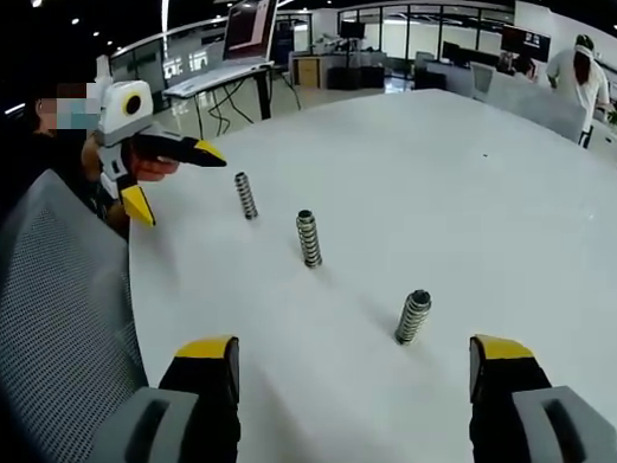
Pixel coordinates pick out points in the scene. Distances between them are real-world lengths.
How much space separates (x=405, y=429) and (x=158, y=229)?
1.263ft

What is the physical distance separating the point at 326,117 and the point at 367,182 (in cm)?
35.8

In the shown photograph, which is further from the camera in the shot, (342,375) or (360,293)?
(360,293)

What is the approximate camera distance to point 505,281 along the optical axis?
196mm

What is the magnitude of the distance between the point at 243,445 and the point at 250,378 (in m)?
0.054

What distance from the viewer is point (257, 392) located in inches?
5.97

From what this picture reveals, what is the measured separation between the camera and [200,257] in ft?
0.906

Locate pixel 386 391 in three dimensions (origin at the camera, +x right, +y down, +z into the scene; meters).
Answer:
(0.050, 0.111, 0.142)

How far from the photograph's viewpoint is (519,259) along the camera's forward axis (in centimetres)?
21.4

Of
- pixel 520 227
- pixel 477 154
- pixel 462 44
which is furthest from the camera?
pixel 462 44

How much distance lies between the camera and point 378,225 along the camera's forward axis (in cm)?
28.9

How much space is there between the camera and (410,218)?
0.295 meters

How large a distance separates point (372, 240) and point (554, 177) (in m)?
0.561

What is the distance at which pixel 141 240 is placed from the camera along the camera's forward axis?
318 millimetres

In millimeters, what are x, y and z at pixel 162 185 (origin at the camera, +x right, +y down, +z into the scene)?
(-305, -97, 454)

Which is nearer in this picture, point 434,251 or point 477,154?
point 434,251

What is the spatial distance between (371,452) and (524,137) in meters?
0.883

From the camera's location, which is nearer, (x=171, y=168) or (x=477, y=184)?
(x=171, y=168)

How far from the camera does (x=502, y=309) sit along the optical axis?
6.75 inches

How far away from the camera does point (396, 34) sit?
12.202 feet

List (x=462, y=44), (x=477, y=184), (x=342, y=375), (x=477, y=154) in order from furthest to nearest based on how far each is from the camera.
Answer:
(x=462, y=44), (x=477, y=154), (x=477, y=184), (x=342, y=375)

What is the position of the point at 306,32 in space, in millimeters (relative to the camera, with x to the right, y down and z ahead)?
(-220, -4056, 3957)

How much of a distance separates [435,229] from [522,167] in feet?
1.293
